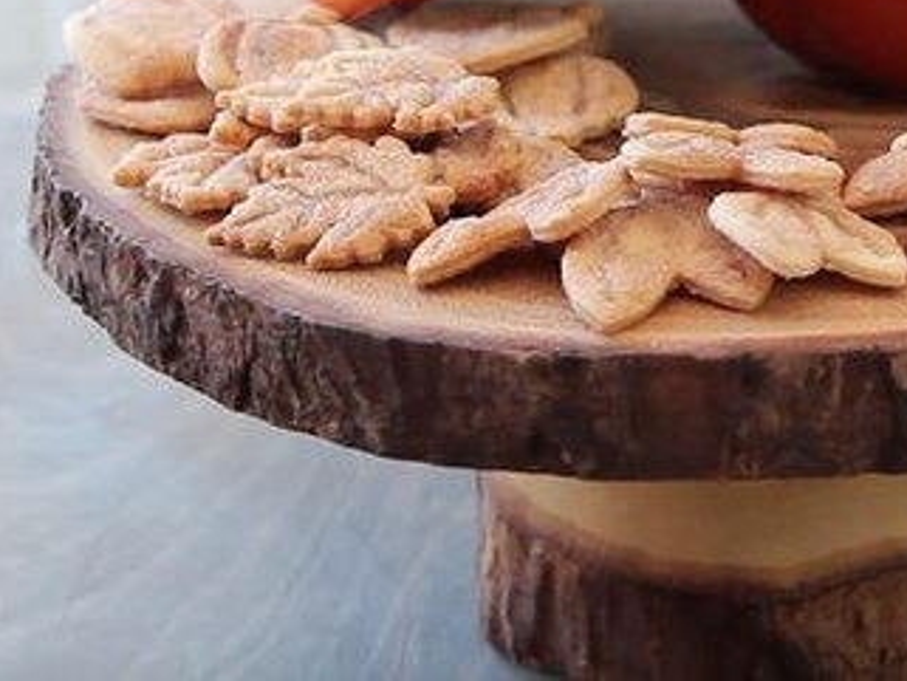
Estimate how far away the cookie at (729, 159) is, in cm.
64.7
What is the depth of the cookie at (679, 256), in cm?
62.5
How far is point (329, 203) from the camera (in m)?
0.66
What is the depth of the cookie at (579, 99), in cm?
75.8
